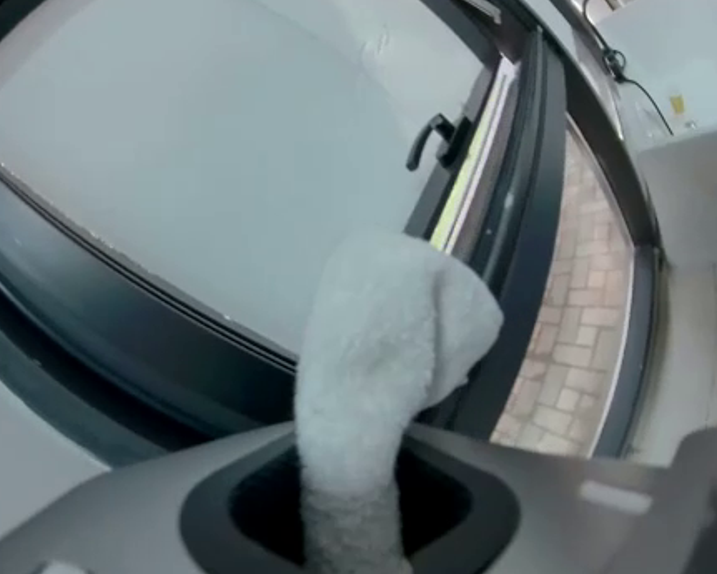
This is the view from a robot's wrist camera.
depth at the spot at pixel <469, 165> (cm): 25
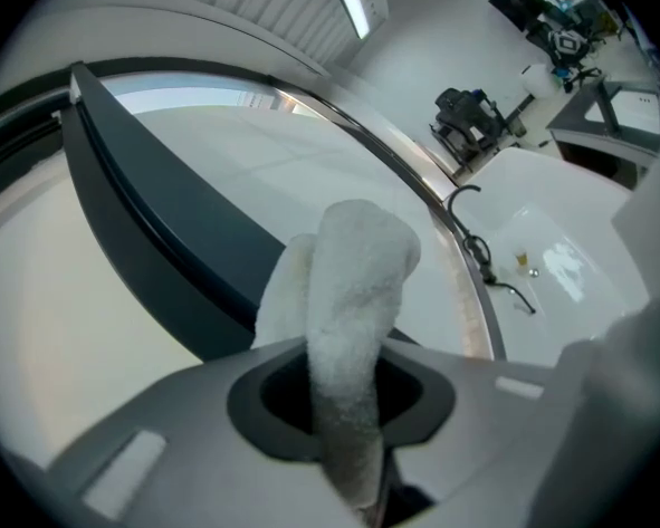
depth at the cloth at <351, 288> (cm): 9
